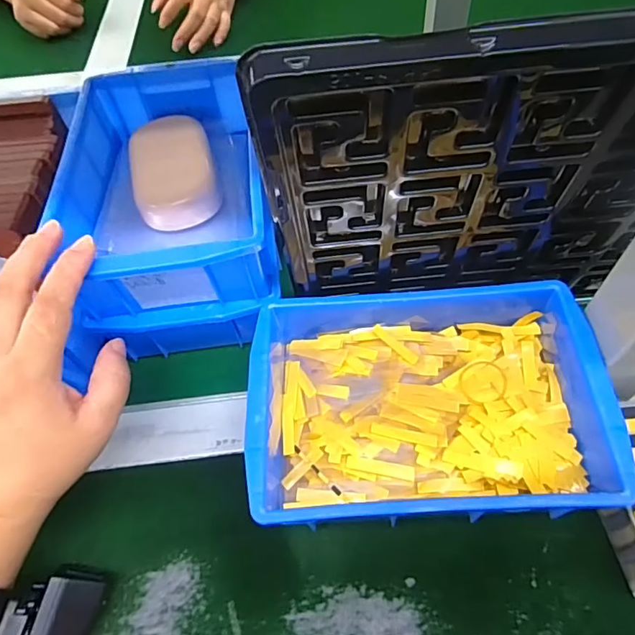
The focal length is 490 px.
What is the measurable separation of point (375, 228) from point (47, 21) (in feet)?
2.01

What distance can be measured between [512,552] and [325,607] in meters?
0.11

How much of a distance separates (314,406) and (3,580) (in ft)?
0.58

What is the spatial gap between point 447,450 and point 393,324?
0.09 metres

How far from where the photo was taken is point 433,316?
13.02 inches

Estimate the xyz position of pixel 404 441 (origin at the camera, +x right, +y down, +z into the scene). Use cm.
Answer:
(5.2, 7.3, 29.5)

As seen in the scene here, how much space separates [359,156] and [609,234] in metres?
0.17

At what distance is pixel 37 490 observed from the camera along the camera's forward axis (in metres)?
0.25

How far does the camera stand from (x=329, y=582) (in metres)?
0.29

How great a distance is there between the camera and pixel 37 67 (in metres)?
0.58

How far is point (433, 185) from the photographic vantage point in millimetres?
230

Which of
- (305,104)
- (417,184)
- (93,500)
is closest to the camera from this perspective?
(305,104)

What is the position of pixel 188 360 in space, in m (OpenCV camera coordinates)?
(-0.100, 0.033, 0.390)

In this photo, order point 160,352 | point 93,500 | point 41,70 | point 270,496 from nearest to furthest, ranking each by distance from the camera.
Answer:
point 270,496 → point 93,500 → point 160,352 → point 41,70

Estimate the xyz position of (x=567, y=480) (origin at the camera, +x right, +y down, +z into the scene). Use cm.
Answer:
(14.1, 9.1, 27.8)

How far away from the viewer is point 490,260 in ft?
0.99

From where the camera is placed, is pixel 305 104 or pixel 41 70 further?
pixel 41 70

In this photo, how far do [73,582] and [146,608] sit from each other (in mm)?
47

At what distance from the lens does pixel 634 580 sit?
0.27 metres

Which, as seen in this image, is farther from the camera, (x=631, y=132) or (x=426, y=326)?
(x=426, y=326)

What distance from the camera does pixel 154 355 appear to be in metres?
0.38

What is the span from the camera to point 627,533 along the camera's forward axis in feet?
0.88

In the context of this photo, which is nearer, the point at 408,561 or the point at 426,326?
the point at 408,561
